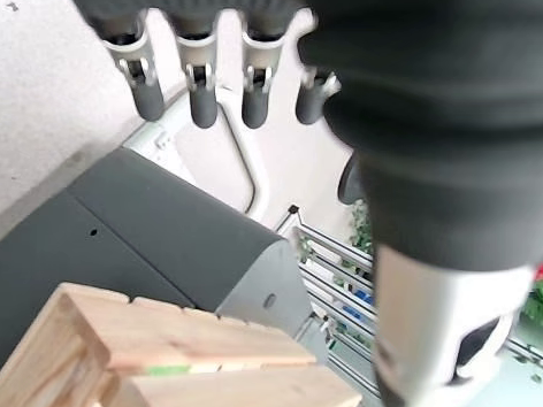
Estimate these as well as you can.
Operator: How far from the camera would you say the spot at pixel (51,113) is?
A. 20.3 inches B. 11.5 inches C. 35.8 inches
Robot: A.
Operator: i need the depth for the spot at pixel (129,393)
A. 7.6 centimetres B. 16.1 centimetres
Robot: B.
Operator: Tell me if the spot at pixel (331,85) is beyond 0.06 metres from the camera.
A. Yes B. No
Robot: A.
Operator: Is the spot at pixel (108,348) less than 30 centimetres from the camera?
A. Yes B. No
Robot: A.
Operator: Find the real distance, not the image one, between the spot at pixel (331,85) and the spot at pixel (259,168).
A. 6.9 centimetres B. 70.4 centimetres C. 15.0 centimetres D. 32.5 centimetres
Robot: B.
